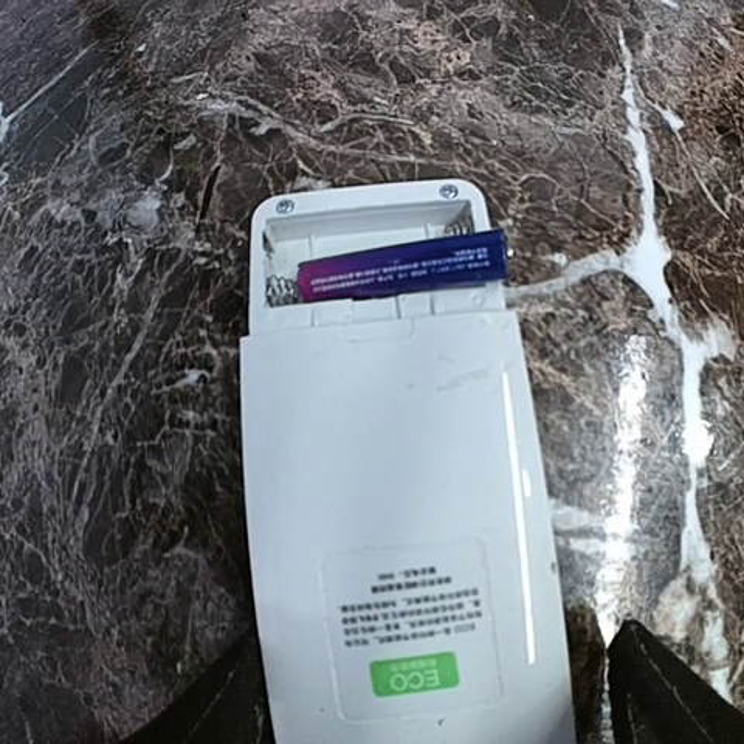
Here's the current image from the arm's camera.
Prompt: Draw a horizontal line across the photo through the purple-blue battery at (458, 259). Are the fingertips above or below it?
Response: below

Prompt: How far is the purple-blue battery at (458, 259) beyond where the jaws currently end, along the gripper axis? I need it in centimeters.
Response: 3.9 centimeters

